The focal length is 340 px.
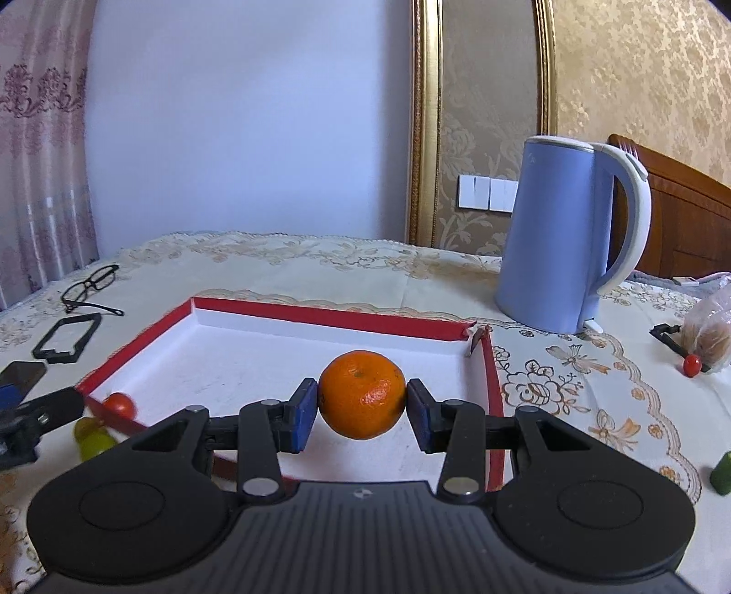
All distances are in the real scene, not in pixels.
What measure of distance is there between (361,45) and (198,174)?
64.4 centimetres

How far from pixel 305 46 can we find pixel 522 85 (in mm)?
629

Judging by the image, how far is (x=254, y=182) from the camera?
38.06 inches

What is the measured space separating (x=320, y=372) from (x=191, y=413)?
21.8 centimetres

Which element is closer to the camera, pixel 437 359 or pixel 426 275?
pixel 437 359

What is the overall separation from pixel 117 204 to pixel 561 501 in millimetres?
1419

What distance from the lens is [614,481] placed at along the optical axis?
4.7 cm

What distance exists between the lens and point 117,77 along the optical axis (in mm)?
798

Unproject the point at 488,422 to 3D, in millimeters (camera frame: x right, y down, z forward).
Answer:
(37, 34, 91)

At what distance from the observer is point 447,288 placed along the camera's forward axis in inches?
19.09

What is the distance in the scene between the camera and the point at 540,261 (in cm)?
35.8

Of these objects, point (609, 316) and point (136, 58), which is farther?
point (136, 58)

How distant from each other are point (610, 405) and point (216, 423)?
0.319 meters

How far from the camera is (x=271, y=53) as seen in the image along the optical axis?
79.5 centimetres

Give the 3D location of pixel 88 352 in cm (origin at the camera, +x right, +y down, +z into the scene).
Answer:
(-32.5, 5.6, 30.9)

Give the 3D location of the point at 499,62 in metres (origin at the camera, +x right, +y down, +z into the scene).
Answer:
(0.371, -0.656, 0.697)

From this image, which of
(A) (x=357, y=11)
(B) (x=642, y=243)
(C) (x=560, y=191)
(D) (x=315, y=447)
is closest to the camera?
(D) (x=315, y=447)

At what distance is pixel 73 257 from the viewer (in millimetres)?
988

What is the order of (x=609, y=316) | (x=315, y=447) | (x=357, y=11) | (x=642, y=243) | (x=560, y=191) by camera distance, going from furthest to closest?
(x=357, y=11) → (x=609, y=316) → (x=560, y=191) → (x=642, y=243) → (x=315, y=447)

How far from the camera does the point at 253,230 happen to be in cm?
103.0

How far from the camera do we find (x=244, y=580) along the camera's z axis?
34 mm

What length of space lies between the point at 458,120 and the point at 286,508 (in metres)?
0.936

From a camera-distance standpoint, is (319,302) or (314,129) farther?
(314,129)
